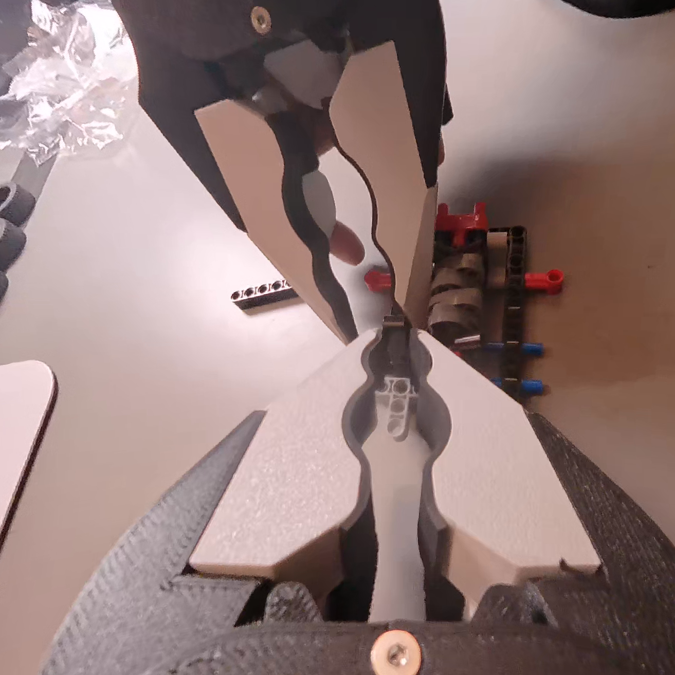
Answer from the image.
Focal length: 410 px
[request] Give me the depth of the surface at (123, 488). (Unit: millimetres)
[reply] About 209 mm from the camera.
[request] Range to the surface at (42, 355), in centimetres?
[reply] It's 28.6 cm away.
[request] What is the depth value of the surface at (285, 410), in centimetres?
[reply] 9.8 cm or so.
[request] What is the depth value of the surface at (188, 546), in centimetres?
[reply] Its depth is about 6.8 cm.
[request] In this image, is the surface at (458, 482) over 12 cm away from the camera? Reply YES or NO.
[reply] NO
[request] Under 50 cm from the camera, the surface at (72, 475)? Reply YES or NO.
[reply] YES
